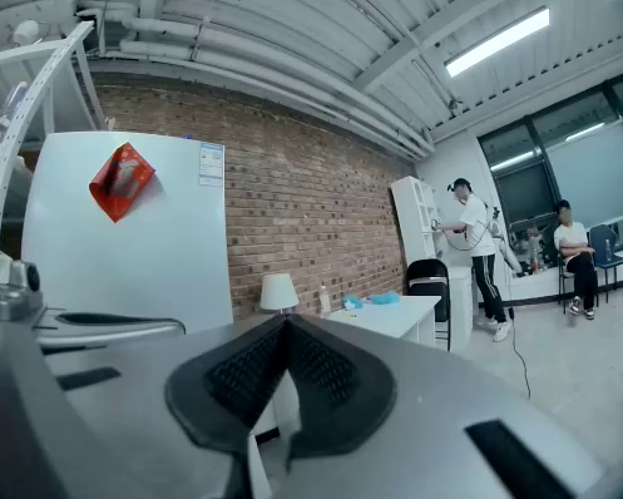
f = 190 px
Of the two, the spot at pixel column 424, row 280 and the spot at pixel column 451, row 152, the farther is the spot at pixel column 451, row 152.
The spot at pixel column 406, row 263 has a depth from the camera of 7.2 feet.
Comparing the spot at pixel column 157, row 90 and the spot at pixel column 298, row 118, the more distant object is the spot at pixel column 298, row 118.
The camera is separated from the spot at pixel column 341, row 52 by 3.8 feet.
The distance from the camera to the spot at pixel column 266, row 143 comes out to 4.0 feet.
